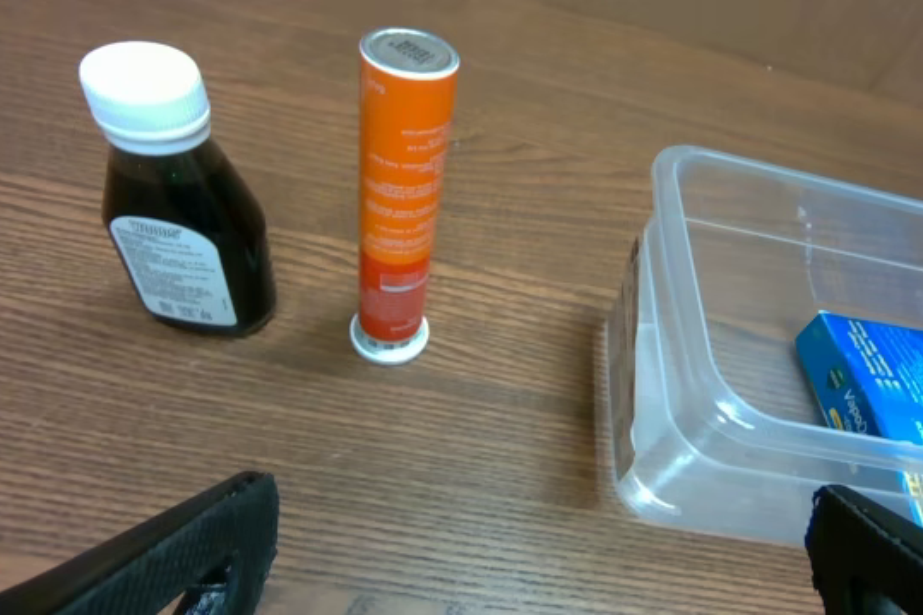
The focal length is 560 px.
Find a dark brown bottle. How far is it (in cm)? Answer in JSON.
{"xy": [184, 218], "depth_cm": 18.3}
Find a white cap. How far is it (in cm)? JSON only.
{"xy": [141, 81], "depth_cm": 15.7}
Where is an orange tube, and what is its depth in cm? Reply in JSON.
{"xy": [408, 60], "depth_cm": 15.0}
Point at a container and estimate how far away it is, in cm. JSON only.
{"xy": [773, 244], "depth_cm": 25.7}
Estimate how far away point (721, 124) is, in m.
0.464
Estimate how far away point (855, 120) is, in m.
0.536
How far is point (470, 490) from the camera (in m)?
0.217
